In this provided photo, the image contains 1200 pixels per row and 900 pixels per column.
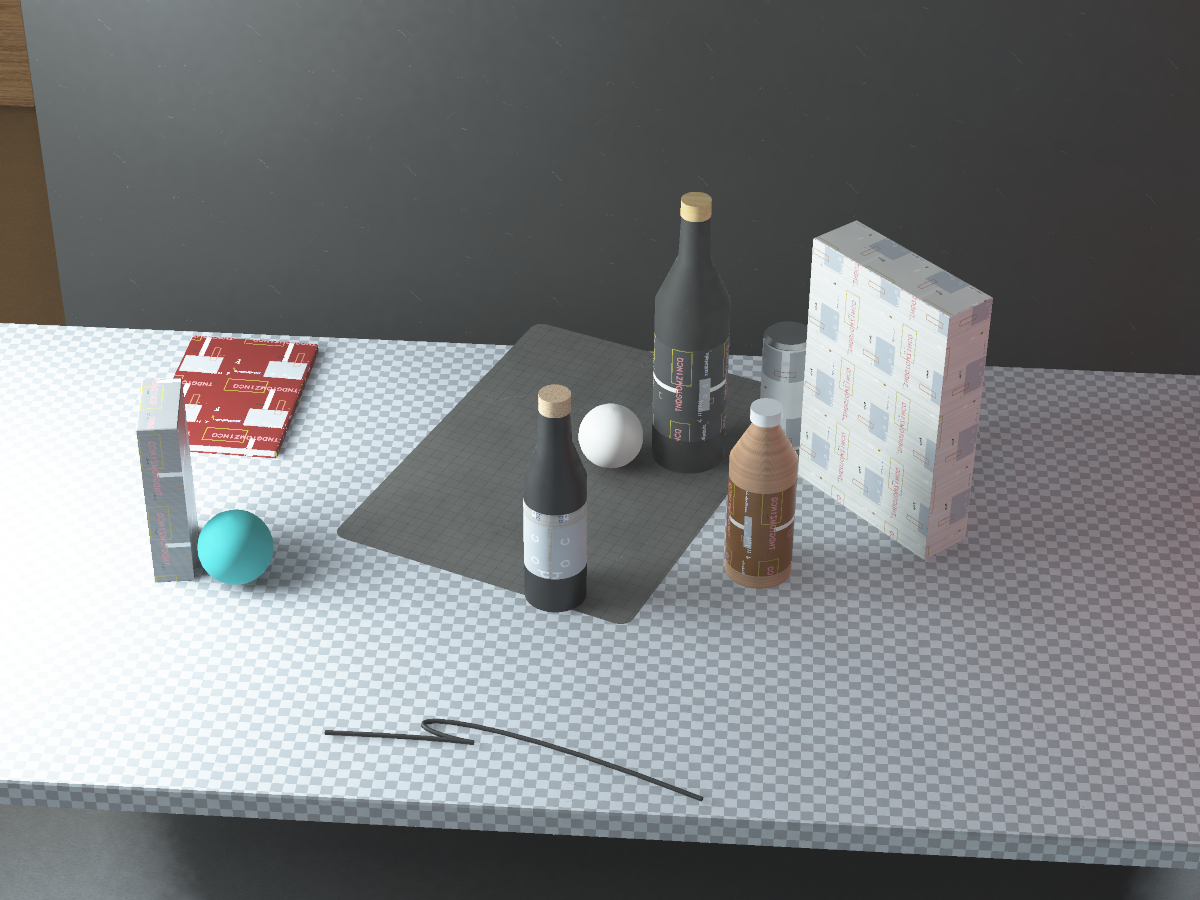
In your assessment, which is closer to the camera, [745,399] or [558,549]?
[558,549]

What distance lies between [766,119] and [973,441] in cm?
63.9

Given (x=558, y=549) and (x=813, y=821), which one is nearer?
(x=813, y=821)

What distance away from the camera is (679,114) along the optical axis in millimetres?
2858

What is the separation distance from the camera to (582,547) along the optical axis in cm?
231.0

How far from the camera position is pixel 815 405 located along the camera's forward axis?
8.060 feet

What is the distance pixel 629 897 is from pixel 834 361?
0.873 m

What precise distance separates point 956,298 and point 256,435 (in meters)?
0.757

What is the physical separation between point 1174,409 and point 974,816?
0.694 meters

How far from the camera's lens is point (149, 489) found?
2.306 meters

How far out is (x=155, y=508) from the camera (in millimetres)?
2319

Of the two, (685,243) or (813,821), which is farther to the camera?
(685,243)

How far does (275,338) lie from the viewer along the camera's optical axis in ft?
8.963

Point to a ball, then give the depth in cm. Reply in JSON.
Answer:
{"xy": [235, 547], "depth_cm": 232.2}

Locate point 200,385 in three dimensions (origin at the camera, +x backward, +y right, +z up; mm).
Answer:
(-2634, -430, 69)

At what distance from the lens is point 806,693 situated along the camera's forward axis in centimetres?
224.3

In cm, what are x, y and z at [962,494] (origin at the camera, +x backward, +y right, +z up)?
(-239.6, 35.5, -4.4)

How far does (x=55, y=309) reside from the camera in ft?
13.370
